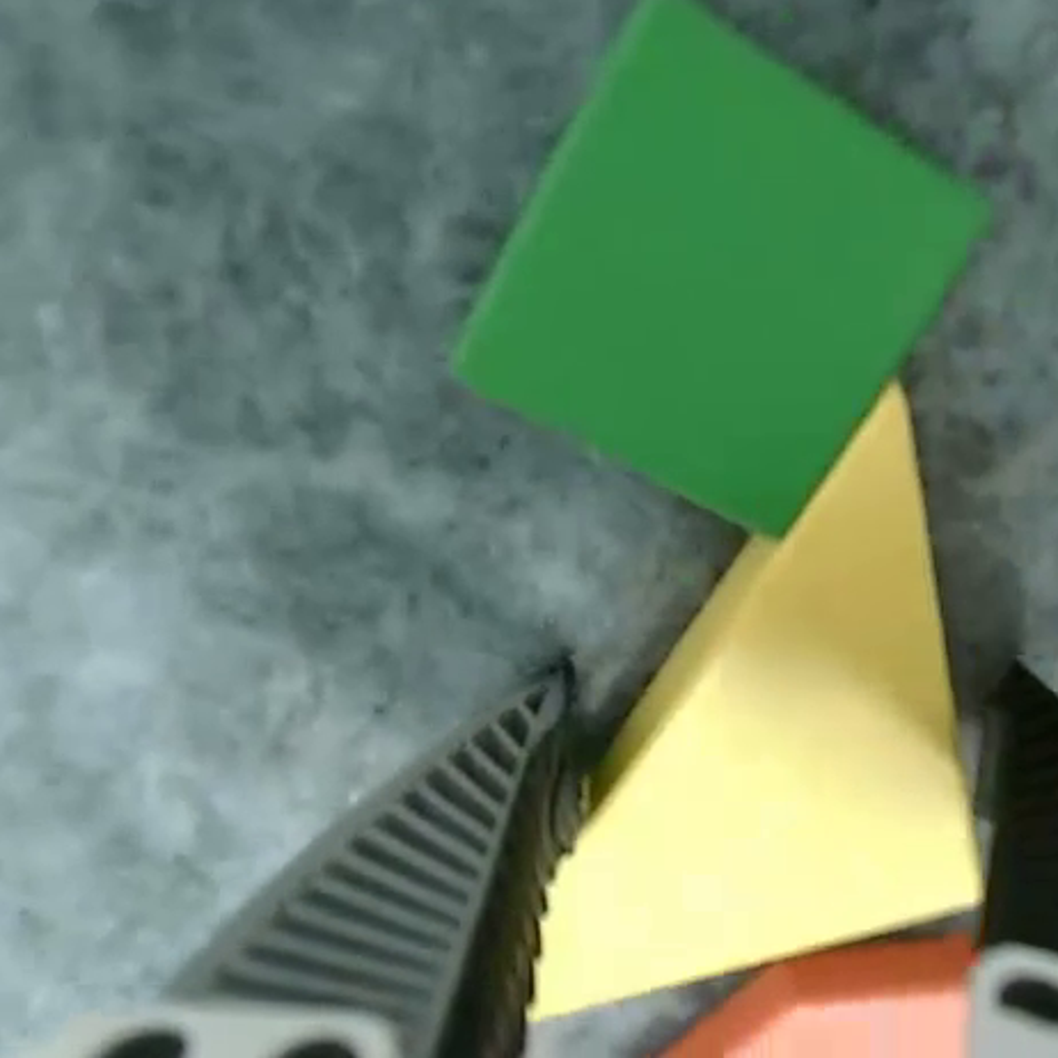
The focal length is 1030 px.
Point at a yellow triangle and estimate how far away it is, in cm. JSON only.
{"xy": [782, 816], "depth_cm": 11.0}
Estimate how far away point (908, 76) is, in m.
0.084
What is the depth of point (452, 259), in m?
0.086
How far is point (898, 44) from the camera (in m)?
0.082
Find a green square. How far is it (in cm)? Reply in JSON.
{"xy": [729, 257], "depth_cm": 8.1}
